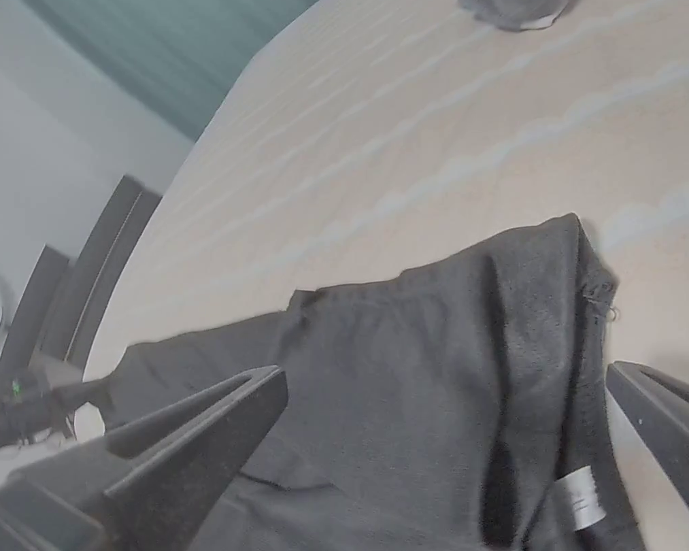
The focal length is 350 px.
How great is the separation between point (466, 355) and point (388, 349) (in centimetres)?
4.0

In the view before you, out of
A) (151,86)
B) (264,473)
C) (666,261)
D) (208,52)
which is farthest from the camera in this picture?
(151,86)

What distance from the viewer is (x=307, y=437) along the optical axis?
0.181 metres

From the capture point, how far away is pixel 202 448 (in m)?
0.071

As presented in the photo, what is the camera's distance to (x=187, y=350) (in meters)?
0.374

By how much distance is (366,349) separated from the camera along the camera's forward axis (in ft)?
0.574

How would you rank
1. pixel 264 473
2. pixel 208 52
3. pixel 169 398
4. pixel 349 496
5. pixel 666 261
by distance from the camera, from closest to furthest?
pixel 666 261
pixel 349 496
pixel 264 473
pixel 169 398
pixel 208 52

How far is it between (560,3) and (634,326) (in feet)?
0.771

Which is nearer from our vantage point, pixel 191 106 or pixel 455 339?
pixel 455 339

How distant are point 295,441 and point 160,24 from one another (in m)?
2.290

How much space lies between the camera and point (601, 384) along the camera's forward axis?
0.348 feet

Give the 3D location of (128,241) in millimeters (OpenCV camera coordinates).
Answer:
(-1411, -160, 2210)

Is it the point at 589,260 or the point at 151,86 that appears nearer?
the point at 589,260

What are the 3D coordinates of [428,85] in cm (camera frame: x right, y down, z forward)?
(6.6, -15.9, 26.4)

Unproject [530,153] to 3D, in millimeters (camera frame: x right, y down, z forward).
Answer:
(99, -64, 163)

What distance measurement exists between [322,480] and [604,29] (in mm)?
311

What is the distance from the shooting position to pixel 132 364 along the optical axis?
1.659 ft

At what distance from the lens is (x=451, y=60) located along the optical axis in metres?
0.253

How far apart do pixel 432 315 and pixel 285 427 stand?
105 mm

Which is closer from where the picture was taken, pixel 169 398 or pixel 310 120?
pixel 169 398

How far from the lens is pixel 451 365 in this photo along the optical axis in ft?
0.459

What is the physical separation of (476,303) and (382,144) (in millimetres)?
179

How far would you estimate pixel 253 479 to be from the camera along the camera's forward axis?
0.706 feet
